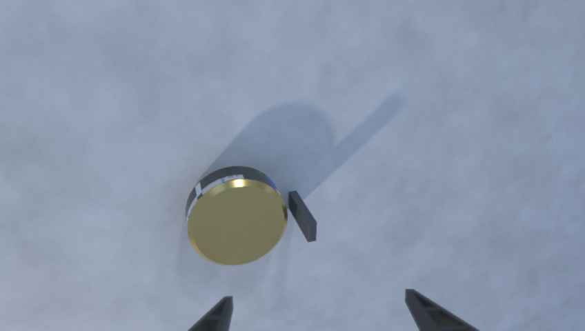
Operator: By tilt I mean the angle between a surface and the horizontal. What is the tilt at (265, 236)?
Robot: 0 degrees
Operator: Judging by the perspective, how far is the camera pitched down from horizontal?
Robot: 60 degrees
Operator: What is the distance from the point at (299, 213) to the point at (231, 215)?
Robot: 2.4 inches
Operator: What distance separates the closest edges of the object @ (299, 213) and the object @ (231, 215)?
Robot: 0.4 inches
